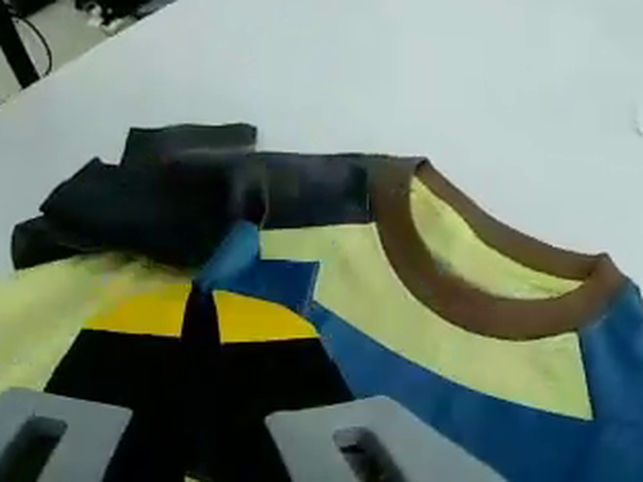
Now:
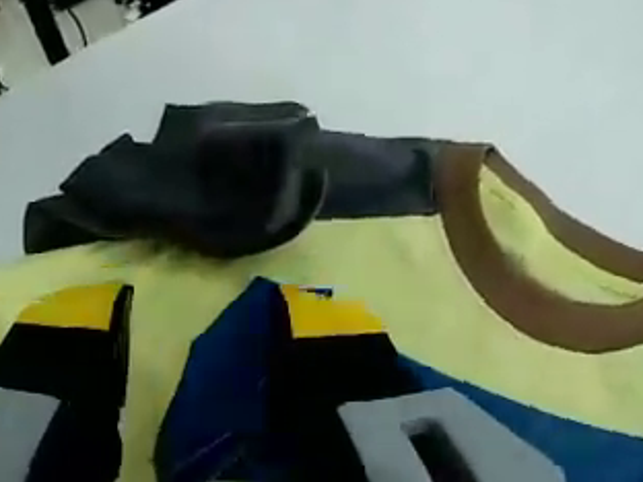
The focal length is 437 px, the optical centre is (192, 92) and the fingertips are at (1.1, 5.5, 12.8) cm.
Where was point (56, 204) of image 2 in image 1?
[38, 225]
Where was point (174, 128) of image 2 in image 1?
[138, 151]
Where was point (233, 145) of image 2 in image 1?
[190, 171]
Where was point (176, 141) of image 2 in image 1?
[140, 163]
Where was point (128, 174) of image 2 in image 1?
[99, 195]
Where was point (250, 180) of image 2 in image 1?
[204, 201]
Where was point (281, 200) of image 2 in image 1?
[230, 217]
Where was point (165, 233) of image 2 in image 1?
[134, 246]
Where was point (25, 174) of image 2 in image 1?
[7, 194]
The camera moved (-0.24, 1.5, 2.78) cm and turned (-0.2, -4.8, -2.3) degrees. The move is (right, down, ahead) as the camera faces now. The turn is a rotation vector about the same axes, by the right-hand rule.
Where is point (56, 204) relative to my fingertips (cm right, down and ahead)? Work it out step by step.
Same point in image 1: (38, 225)
Lens distortion: too large to triangulate
Depth ≈ 19.4 cm
Right of the camera ≈ -6.4 cm
Down from the camera ≈ 5.3 cm
From the fingertips = (right, down, depth) − fingertips = (-6.4, 5.3, 19.4) − (1.1, 5.5, 12.8) = (-7.5, -0.2, 6.6) cm
Between the fingers? no
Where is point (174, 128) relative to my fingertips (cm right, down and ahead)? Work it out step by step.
Same point in image 1: (138, 151)
Lens distortion: small
Without the rotation = (138, 151) rotated by (0.2, 4.8, 2.3) degrees = (173, 148)
Shift in y = 148 − 128 = 20 px
Pixels from centre = 148 − 92 = 56 px
Depth = (focal length × move down − pixels from centre × move ahead) ÷ shift = (437 × 1.5 − 56 × 2.78) ÷ 20 = (655.5 − 155.68) ÷ 20 = 499.82 ÷ 20 = 25.0 cm
Right of the camera = (x − centre x) × depth ÷ focal length = (174 − 192) × 25.0 ÷ 437 = -1.0 cm
Down from the camera = (y − centre y) × depth ÷ focal length = (128 − 92) × 25.0 ÷ 437 = 2.1 cm
From the fingertips = (right, down, depth) − fingertips = (-1.0, 2.1, 25.0) − (1.1, 5.5, 12.8) = (-2.1, -3.4, 12.2) cm
Between the fingers? no
